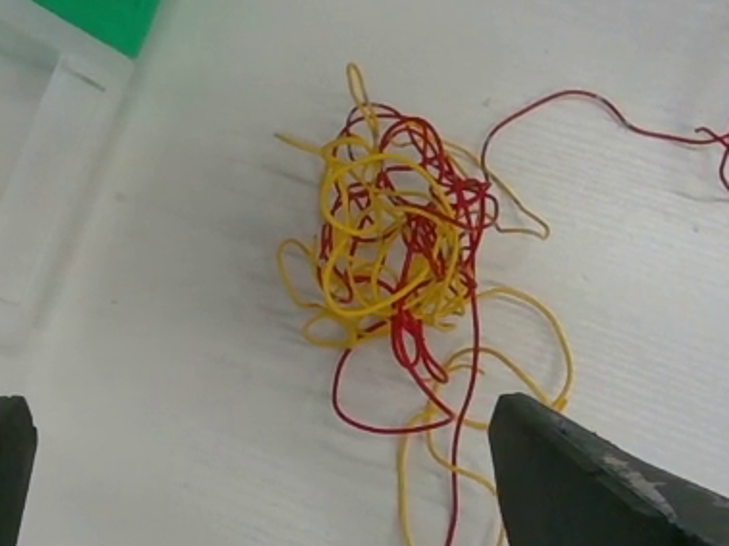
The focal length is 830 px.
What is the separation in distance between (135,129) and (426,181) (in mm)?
123

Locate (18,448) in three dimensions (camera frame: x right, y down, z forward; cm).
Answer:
(-5.8, 2.9, 13.2)

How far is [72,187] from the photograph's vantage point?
12.40 inches

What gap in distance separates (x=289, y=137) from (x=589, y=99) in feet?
0.39

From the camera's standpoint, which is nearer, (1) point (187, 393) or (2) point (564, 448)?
(2) point (564, 448)

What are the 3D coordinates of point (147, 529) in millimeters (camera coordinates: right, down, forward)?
(-90, 106, 331)

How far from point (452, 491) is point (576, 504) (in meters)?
0.23

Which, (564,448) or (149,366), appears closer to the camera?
(564,448)

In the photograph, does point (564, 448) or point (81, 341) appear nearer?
point (564, 448)

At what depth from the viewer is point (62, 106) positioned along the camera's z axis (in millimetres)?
305

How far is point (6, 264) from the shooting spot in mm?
303

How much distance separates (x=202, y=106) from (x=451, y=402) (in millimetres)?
158

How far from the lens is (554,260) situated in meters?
0.34

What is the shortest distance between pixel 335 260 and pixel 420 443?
8.0 centimetres

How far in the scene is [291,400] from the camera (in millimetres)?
334

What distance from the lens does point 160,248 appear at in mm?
341

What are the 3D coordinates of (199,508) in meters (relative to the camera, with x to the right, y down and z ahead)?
(-0.068, 0.096, 0.331)

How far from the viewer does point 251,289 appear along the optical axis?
13.32 inches

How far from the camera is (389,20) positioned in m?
0.35

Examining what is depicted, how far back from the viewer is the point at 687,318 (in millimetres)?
335

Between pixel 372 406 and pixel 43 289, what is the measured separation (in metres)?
0.14
